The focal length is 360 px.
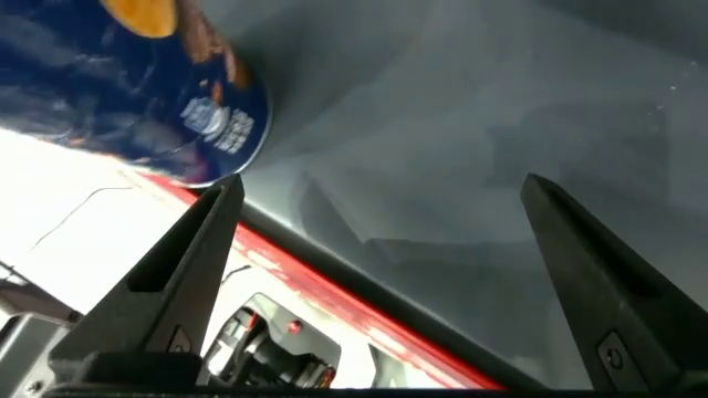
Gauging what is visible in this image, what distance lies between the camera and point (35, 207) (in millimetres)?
1358

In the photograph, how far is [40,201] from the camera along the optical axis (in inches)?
53.05

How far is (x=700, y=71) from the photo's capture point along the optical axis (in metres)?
0.137

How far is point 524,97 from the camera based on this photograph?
14.6cm

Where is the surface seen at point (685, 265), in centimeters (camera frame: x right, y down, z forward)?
(11.9, 2.4, 12.8)

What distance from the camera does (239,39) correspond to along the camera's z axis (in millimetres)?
176

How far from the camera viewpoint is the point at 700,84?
0.136 meters

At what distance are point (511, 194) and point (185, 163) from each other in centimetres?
12.5

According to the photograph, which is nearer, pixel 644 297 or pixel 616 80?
pixel 644 297

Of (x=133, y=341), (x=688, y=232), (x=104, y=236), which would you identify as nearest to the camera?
(x=133, y=341)

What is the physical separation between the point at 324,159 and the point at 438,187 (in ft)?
0.160

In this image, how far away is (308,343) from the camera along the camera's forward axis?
2.926ft

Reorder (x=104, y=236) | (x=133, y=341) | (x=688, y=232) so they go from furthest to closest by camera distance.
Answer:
(x=104, y=236), (x=688, y=232), (x=133, y=341)

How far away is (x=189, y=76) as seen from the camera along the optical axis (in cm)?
11.2

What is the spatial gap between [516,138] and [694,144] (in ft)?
0.206

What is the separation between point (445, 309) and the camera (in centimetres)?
14.1

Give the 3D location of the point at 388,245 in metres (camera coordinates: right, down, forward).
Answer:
(0.015, 0.019, 0.146)

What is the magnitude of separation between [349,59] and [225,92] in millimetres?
58

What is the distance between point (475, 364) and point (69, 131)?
153mm

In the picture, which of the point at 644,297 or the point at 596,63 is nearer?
the point at 644,297

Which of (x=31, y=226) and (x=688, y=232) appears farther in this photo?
(x=31, y=226)

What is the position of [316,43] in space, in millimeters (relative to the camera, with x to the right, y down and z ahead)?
(-16, -71, 165)
